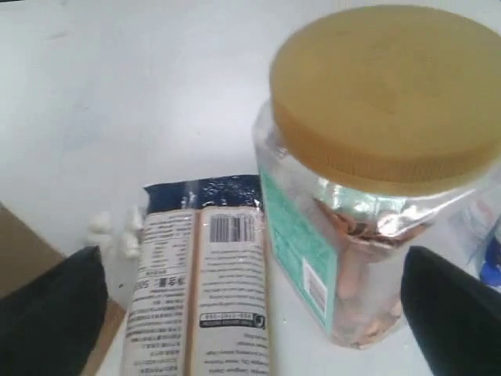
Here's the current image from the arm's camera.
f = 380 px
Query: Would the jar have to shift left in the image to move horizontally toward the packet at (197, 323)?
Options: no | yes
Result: yes
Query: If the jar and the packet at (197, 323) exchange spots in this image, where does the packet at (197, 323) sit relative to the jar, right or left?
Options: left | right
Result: right
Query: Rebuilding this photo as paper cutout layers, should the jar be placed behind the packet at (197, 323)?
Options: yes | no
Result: no
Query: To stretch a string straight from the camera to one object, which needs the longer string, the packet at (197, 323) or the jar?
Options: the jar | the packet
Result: the packet
